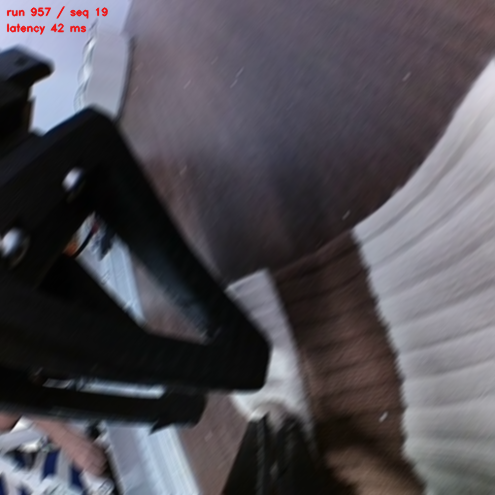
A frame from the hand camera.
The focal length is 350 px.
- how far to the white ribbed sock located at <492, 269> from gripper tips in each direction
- 3.8 centimeters right, 6.1 centimeters up and 1.5 centimeters back, relative to the hand.
